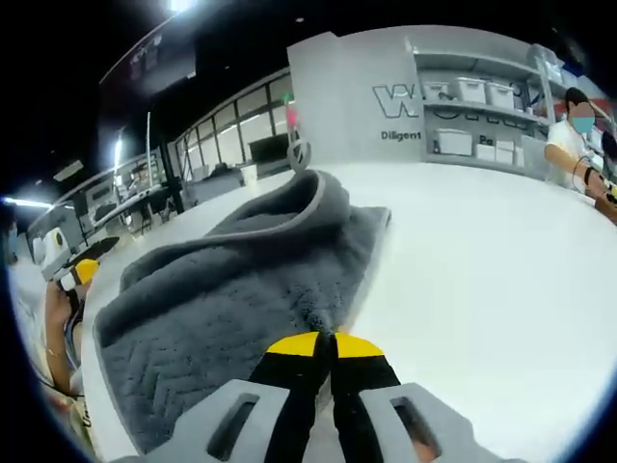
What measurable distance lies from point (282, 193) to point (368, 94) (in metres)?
2.657

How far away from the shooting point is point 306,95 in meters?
2.276

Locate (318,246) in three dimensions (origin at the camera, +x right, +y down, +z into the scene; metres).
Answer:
(-0.001, 0.005, 0.187)

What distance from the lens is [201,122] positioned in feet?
13.485

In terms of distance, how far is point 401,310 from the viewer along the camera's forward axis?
138mm

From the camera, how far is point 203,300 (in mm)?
140

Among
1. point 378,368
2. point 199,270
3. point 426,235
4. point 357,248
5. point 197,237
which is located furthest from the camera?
point 197,237

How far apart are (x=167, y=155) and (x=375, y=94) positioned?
2468mm

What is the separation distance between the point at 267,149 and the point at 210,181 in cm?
156.2

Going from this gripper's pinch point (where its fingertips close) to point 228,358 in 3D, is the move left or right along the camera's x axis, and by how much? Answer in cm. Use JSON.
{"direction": "left", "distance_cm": 6.9}

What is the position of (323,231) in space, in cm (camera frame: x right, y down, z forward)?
(0.3, -0.9, 18.6)

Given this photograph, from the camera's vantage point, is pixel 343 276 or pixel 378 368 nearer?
pixel 378 368

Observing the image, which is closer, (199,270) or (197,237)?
(199,270)

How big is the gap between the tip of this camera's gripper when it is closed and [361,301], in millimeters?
35

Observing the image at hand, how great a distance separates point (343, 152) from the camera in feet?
8.372

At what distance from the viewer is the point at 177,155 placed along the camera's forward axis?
194.68 inches

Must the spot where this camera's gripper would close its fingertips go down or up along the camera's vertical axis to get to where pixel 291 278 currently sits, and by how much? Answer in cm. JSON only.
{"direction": "up", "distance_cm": 2.6}

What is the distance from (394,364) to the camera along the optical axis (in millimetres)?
100

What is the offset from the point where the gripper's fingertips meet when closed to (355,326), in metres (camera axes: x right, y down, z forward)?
(0.013, 0.005, 0.005)

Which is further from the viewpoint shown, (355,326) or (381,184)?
(381,184)

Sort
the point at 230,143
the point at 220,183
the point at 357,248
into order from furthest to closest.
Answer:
the point at 230,143 > the point at 220,183 > the point at 357,248

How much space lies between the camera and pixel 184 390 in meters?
0.075

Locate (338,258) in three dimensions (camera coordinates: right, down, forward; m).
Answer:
(0.016, 0.015, 0.178)

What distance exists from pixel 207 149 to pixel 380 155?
4.508 meters

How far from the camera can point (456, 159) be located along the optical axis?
1572mm

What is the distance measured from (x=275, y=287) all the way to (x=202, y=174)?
3.524 metres

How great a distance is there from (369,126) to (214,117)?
3963mm
